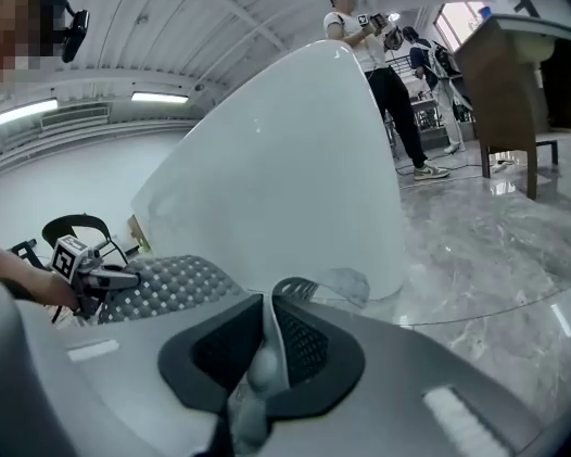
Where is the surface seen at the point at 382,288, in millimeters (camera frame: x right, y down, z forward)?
(237, 147, 368)

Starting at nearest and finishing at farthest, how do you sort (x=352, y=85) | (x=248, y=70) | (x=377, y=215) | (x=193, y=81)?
(x=352, y=85) → (x=377, y=215) → (x=193, y=81) → (x=248, y=70)

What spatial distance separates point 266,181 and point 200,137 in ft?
0.781

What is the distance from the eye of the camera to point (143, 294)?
9.65 inches

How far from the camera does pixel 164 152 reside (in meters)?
3.044

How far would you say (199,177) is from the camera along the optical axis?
1.469 feet

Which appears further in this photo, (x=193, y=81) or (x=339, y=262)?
(x=193, y=81)

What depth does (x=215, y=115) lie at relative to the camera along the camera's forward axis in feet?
1.093

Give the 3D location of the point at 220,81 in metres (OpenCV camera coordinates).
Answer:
(-1.398, -3.305, 2.701)

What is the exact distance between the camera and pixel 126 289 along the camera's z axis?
0.750 feet

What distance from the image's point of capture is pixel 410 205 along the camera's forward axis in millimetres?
766

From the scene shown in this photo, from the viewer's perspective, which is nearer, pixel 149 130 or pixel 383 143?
pixel 383 143

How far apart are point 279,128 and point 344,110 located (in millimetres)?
133

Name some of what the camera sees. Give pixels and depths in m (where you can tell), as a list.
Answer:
- tub [297,172]: 0.336 m
- brown desk [525,85]

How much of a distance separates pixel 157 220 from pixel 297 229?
0.766 metres

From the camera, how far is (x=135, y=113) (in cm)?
216.1

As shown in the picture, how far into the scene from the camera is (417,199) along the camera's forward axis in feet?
2.629

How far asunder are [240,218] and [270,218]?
101 millimetres
